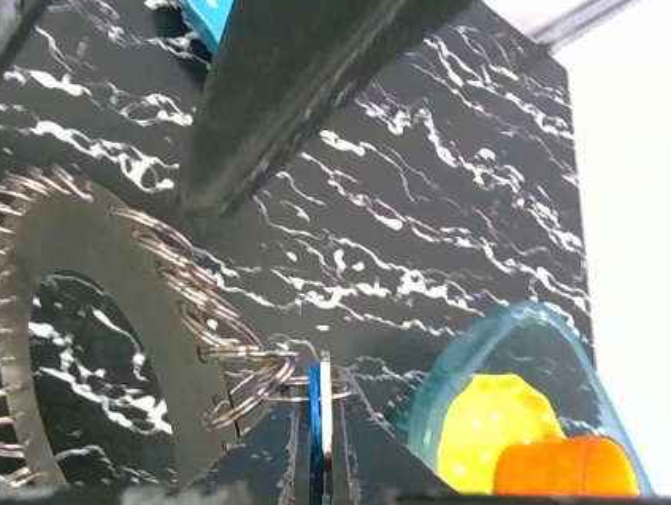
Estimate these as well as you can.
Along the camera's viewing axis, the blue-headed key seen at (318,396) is 12 centimeters out.
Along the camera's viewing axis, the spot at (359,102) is 58 centimeters out.
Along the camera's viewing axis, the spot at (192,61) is 47 centimeters out.
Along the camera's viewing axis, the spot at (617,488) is 49 centimeters out.
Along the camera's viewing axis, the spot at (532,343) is 55 centimeters out.
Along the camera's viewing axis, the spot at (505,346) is 55 centimeters out.
